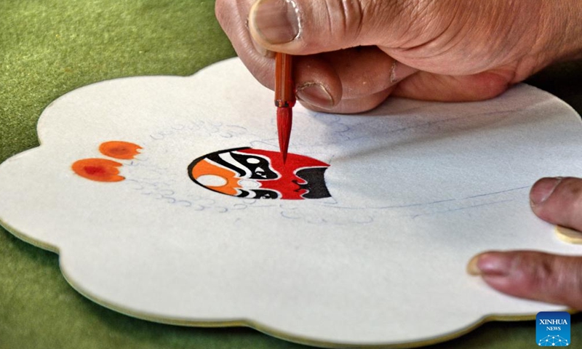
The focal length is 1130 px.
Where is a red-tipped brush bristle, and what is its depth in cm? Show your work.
Location: (284, 129)
Endpoints: (283, 163), (284, 107)
Size in the image = sqrt((284 - 283)^2 + (163 - 107)^2) = 56 px
Actual size: about 1.9 cm
Depth = focal length * actual size / size in the image = 1130 * 1.9 / 56 = 38.3 cm
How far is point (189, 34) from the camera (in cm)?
49.8
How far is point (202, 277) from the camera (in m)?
0.330
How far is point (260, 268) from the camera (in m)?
0.335
